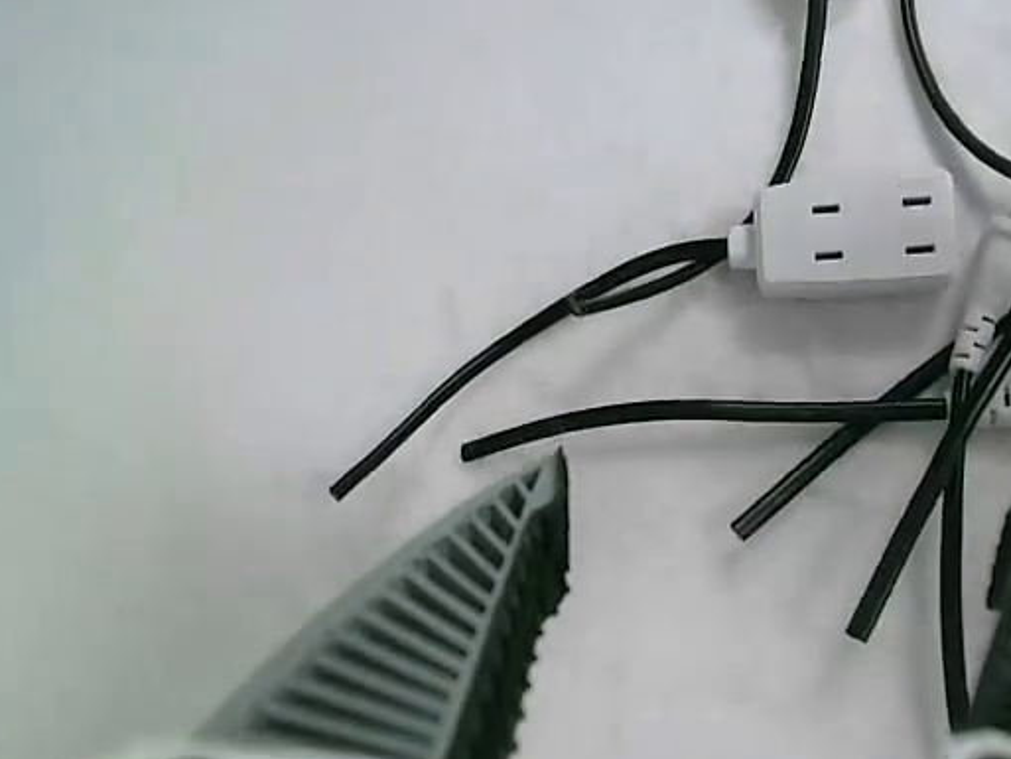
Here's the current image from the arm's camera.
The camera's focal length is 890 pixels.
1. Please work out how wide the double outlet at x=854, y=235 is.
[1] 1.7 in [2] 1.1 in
[2]
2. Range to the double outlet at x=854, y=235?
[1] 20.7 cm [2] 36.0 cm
[1]
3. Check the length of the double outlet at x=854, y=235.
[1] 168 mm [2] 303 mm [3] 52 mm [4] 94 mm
[3]
